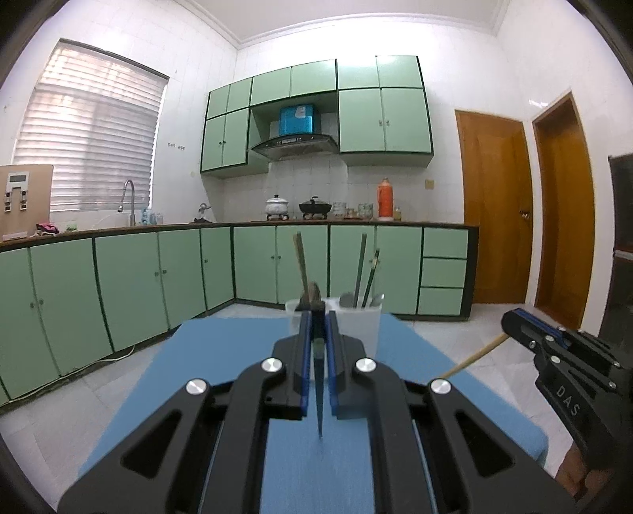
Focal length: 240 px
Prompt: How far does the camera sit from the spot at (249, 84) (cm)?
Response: Its depth is about 203.9 cm.

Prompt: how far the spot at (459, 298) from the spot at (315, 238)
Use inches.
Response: They're about 49.9 in apart.

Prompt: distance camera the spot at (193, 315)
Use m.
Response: The spot at (193, 315) sits about 1.708 m away.

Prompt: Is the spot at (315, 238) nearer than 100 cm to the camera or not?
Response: No.

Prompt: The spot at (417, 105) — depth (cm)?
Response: Around 163.6 cm.

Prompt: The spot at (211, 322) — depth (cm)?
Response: 58.4 cm.

